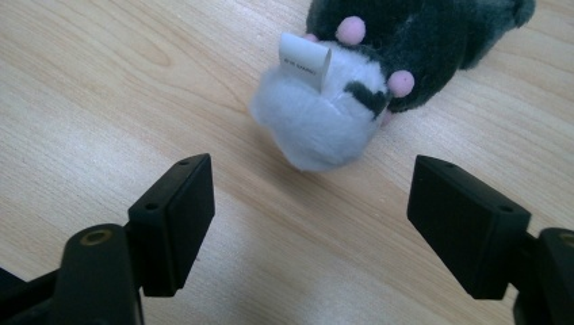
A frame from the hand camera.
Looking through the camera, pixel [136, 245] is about 0.068 m away.
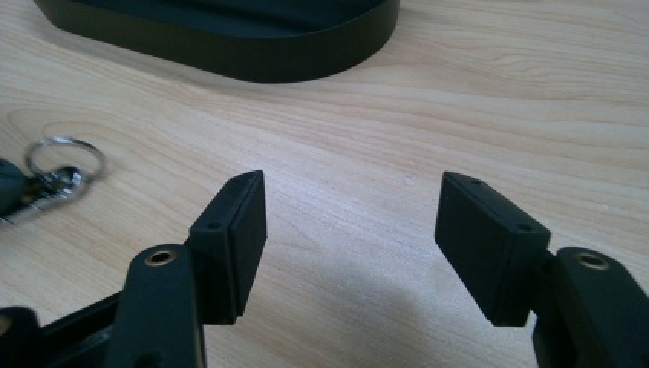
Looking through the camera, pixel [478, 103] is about 0.180 m away.
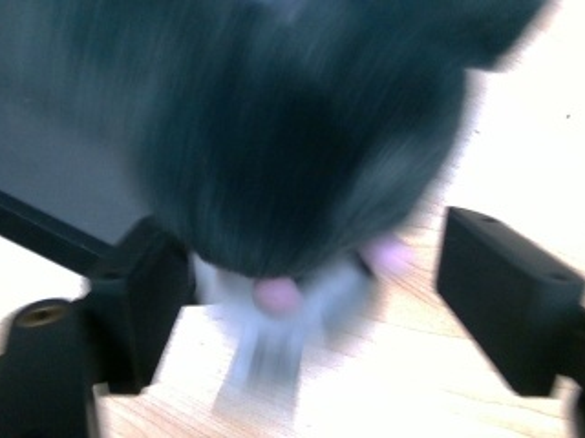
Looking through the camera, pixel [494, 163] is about 0.208 m away.
